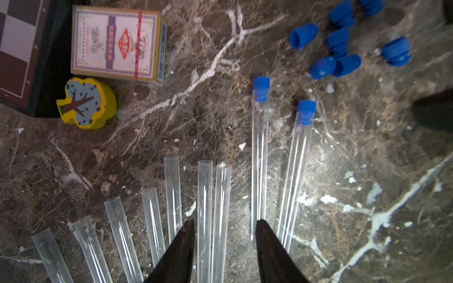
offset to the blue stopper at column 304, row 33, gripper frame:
7 centimetres right / 10 centimetres up / 10 centimetres forward.
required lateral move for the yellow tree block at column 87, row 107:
Left.
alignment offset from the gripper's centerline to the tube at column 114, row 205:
12 centimetres left / 5 centimetres down.
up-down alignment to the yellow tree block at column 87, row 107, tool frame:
4 centimetres up.
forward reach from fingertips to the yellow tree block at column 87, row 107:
10 centimetres.
